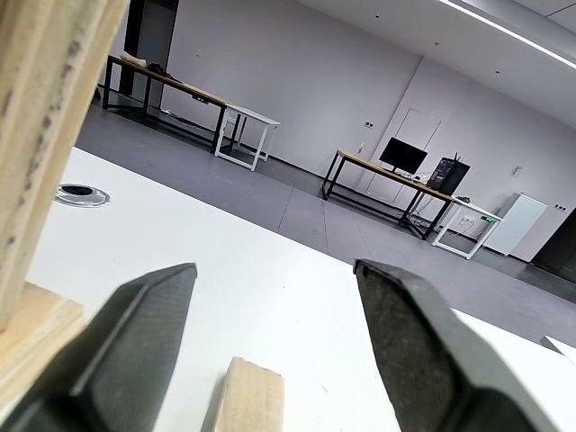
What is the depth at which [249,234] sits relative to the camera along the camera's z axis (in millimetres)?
361

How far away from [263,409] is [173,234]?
8.34 inches

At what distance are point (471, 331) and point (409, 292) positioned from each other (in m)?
0.015

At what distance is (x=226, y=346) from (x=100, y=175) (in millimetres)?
298

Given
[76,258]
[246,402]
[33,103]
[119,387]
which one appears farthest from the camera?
[76,258]

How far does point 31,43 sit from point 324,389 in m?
0.237

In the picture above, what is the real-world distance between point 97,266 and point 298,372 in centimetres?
18.3

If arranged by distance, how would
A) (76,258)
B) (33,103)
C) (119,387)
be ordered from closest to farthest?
(119,387)
(33,103)
(76,258)

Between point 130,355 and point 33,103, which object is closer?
point 130,355

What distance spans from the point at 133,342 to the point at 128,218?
0.276 meters

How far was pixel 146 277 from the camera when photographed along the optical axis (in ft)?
0.248

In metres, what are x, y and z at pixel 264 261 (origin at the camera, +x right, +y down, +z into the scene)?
(-0.024, 0.029, 0.317)

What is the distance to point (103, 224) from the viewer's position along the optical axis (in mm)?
273

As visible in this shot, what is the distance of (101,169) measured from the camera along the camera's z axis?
37.4 cm

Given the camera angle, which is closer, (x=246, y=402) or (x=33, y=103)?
(x=33, y=103)

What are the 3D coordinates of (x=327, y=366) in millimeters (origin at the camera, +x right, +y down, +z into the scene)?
(34, 105, 220)

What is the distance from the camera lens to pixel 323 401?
0.193m

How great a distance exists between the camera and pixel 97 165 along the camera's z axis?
382mm

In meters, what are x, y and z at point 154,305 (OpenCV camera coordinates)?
(-0.033, 0.018, 0.070)

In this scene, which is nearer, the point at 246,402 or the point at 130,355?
the point at 130,355

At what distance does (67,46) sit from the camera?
91 millimetres

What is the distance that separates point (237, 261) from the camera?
0.300 meters

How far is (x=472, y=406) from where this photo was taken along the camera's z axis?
5.2 cm
